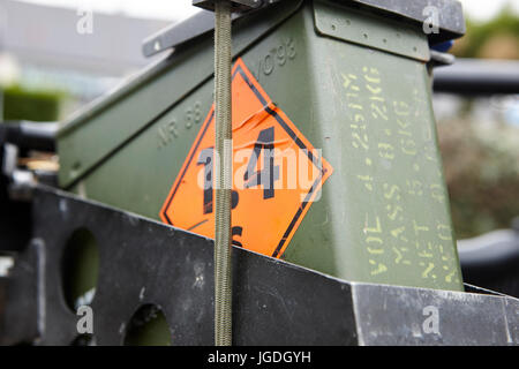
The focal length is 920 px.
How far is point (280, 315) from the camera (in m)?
0.438
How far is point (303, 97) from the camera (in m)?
0.457
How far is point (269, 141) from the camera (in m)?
0.476
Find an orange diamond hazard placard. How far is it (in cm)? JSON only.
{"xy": [255, 174], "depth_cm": 48.0}
